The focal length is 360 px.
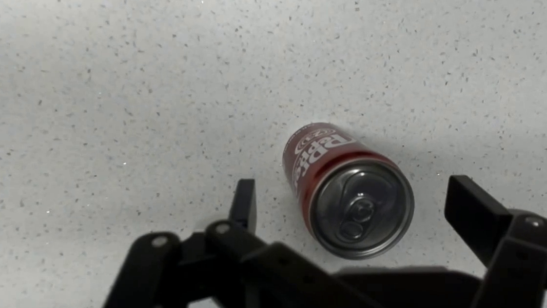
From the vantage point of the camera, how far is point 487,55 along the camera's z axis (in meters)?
0.268

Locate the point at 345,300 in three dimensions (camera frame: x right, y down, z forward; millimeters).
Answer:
(15, 31, 76)

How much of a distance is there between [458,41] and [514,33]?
0.046m

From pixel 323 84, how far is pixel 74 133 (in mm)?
178

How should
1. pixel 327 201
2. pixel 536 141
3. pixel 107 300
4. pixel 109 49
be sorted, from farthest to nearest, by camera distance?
1. pixel 536 141
2. pixel 109 49
3. pixel 327 201
4. pixel 107 300

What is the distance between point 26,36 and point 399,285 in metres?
0.262

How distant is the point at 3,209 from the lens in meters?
0.258

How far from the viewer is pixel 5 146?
248mm

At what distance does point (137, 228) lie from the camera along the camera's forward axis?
270 millimetres

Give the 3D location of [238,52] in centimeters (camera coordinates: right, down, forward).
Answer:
(-2.4, -7.0, 24.9)

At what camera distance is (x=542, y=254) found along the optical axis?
0.092 m

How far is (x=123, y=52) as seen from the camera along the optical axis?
9.52 inches

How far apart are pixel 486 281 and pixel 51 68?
0.265 meters

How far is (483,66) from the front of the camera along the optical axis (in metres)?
0.270

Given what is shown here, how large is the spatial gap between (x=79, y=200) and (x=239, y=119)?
12.9 centimetres

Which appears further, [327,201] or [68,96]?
[68,96]

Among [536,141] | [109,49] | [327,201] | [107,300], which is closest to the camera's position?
[107,300]

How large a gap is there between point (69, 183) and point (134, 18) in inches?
4.85

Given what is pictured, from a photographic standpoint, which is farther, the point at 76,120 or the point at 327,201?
the point at 76,120

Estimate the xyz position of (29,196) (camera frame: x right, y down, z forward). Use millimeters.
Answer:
(-172, 30, 257)

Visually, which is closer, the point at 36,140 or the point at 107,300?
the point at 107,300

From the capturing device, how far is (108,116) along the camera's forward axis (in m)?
0.250

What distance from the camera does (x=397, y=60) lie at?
262 mm
